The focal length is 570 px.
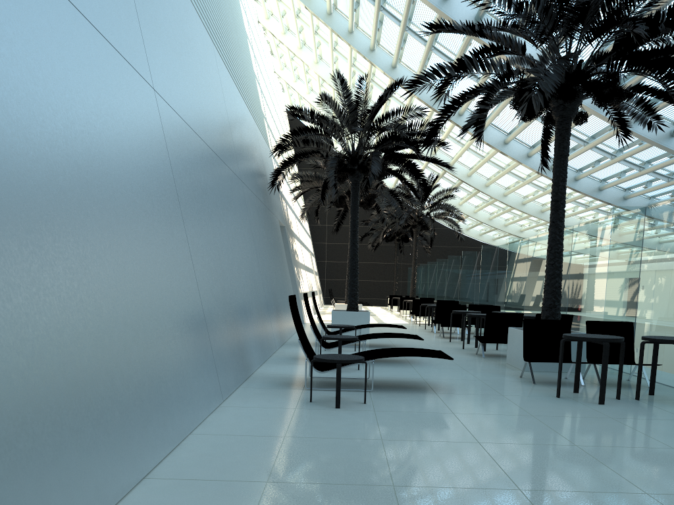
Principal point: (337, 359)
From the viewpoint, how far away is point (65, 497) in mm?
2765

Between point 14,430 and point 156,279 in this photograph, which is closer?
point 14,430

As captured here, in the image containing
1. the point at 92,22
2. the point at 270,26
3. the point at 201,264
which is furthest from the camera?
the point at 270,26

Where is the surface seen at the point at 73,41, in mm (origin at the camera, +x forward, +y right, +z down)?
(3944, -1812, -2184)

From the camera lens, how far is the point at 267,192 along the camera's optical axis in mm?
15280

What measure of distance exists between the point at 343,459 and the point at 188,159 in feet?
14.3

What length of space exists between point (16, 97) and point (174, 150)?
3271 mm

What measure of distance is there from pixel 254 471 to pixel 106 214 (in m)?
2.04

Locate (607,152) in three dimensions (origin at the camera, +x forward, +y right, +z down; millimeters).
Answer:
(17703, 8335, -6371)

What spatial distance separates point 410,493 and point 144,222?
3.05 m

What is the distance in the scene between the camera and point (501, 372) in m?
9.08

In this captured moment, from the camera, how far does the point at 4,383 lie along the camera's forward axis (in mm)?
2460

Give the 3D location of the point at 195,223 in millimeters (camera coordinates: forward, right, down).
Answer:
(6500, -1599, -1534)

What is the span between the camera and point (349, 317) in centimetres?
1490

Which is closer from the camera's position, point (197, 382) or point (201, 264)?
point (197, 382)

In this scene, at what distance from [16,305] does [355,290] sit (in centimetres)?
1290

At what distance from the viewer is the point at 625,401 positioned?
692 cm

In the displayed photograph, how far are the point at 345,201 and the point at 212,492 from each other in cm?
1897

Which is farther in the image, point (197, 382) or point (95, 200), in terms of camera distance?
point (197, 382)

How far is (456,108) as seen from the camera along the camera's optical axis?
992 centimetres

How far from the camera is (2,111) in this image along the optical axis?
286 cm

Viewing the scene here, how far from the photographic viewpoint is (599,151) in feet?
58.1

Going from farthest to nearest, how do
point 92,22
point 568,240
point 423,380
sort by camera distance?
point 568,240 > point 423,380 > point 92,22
